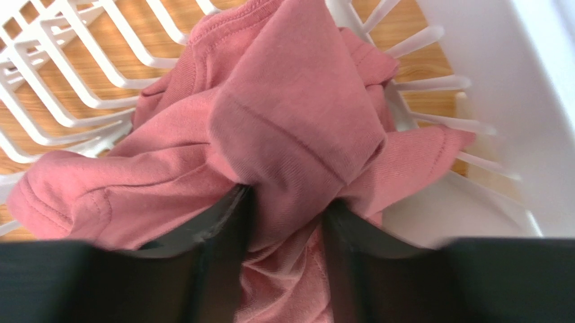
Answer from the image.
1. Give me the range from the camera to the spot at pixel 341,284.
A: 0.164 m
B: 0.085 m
B: 0.085 m
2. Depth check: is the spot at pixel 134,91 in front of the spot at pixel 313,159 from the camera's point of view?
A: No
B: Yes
A: No
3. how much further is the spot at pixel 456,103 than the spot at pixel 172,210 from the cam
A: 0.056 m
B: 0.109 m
A: 0.056 m
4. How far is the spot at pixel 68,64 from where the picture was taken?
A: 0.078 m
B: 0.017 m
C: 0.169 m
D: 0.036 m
C: 0.169 m
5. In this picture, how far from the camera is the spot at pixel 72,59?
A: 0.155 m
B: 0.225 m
B: 0.225 m
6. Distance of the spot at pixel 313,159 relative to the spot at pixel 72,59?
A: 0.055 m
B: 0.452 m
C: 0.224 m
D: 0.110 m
C: 0.224 m
